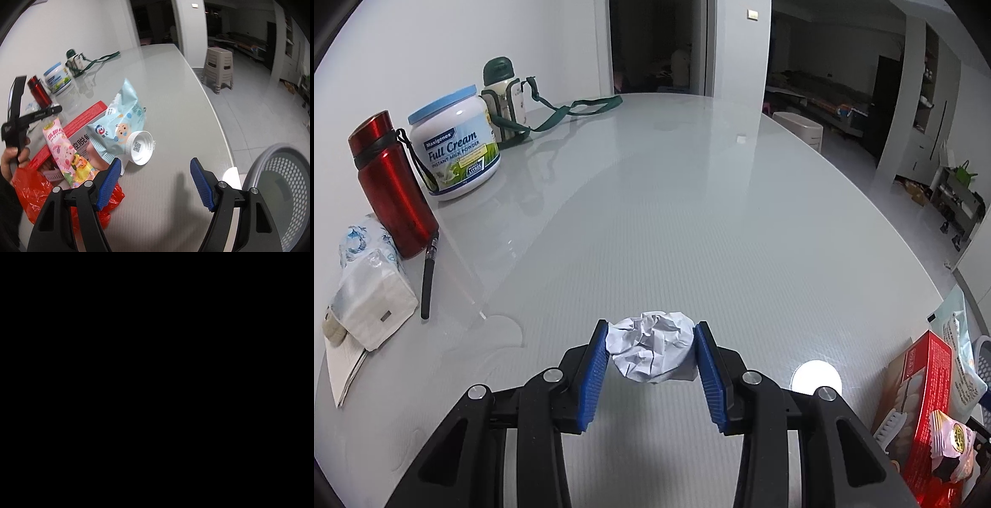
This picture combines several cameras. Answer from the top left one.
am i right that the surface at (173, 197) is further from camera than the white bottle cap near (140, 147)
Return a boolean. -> false
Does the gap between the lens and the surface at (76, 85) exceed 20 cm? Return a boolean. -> true
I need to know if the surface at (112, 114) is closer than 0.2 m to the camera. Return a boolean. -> true
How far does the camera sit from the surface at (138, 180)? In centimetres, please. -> ~13.5 cm
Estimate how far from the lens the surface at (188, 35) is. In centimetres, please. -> ~141.5 cm
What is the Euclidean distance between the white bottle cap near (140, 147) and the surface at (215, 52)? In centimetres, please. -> ~152.8 cm
